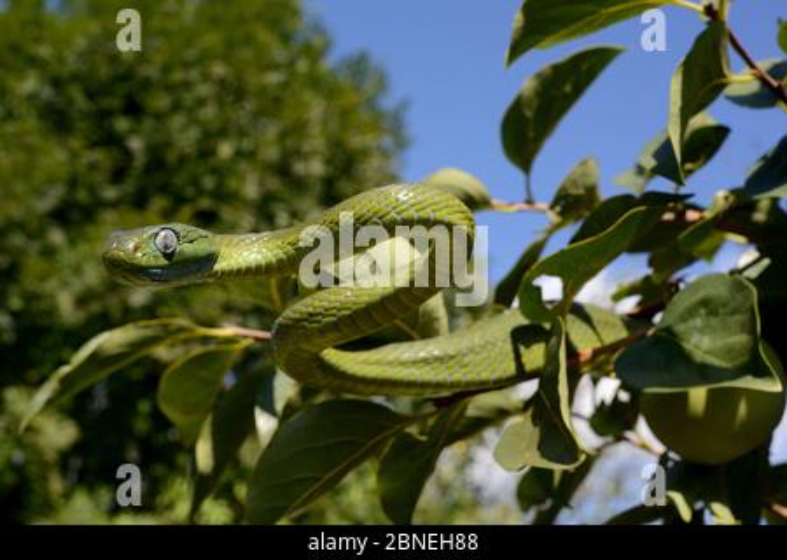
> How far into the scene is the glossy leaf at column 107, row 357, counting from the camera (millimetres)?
493 mm.
